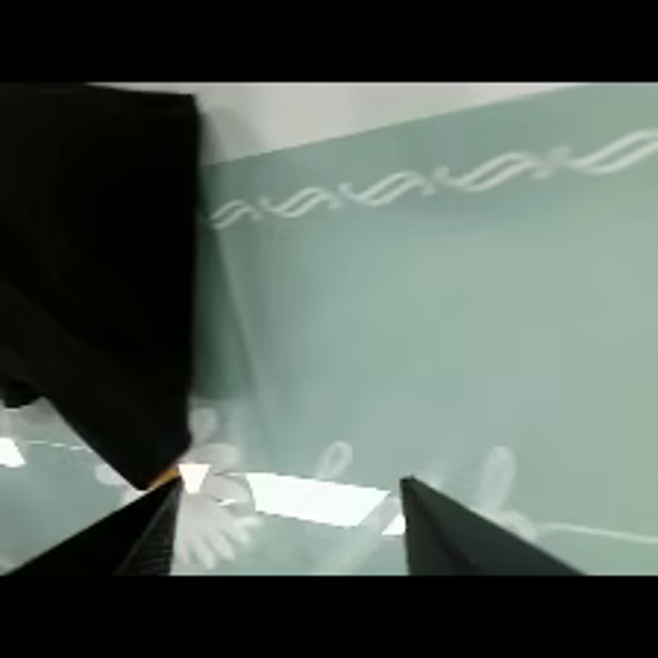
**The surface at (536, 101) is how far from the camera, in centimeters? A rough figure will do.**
19 cm.

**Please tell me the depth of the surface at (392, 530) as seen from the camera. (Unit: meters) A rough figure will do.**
0.27 m.

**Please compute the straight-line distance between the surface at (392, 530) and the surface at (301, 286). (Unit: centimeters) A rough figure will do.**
11 cm.

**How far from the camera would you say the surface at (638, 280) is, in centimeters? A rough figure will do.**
19 cm.

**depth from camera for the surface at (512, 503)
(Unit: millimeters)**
236 mm.

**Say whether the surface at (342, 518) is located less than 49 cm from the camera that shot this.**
Yep.

